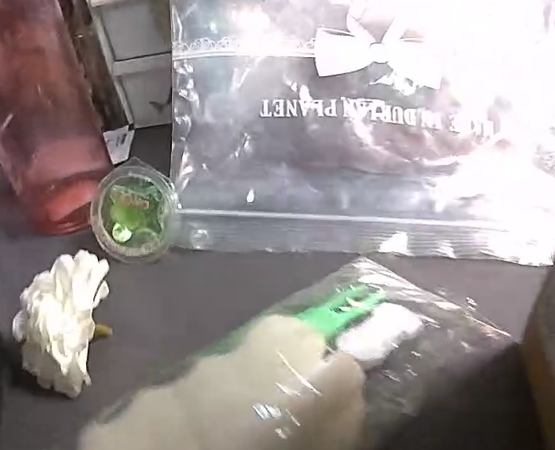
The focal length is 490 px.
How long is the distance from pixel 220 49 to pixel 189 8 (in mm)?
30

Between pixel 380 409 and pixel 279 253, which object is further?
pixel 279 253

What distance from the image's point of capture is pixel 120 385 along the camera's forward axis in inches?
6.86

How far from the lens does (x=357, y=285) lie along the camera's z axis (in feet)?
0.606

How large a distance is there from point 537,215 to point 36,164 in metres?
0.252

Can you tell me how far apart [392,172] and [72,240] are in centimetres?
17.2

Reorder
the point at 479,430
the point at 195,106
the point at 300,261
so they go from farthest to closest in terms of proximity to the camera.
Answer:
the point at 195,106 → the point at 300,261 → the point at 479,430

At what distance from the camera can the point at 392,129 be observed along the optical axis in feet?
0.789

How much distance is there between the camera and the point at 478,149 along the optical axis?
0.239 metres

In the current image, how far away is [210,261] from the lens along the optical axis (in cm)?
22.7

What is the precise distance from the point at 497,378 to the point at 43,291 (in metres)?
0.178

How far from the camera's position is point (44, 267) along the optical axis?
236mm

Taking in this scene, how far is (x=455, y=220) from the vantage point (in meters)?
0.227

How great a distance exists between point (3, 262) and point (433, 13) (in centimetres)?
27.6

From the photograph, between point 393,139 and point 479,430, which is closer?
point 479,430

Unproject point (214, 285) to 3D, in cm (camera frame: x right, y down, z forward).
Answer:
(-2.8, 2.7, 21.5)

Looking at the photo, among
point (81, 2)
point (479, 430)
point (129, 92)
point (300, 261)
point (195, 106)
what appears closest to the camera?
point (479, 430)

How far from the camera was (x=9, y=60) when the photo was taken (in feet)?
0.632

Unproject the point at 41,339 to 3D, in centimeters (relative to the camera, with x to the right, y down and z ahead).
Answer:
(-8.6, 4.1, 16.2)

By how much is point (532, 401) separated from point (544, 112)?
0.158 meters

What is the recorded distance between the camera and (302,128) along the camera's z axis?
0.242m

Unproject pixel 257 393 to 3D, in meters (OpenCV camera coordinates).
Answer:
(-0.004, 0.043, 0.121)

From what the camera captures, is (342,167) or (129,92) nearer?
(342,167)
